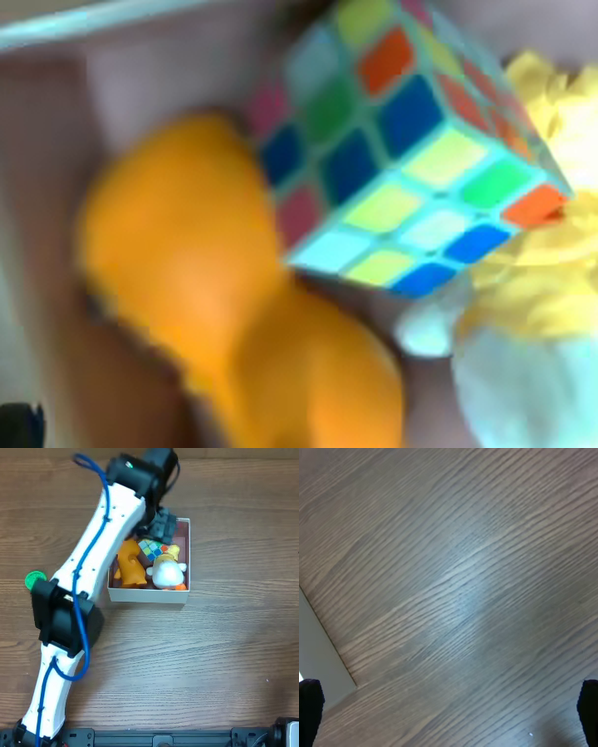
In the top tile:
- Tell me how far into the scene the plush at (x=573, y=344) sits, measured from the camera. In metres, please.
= 0.165
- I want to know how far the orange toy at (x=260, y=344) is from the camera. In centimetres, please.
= 17.9
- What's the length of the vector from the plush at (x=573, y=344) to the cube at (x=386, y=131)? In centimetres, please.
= 7.9
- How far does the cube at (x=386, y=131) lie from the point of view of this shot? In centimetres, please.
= 13.9
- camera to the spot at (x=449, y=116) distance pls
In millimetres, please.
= 130
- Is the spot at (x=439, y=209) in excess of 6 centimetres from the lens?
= yes
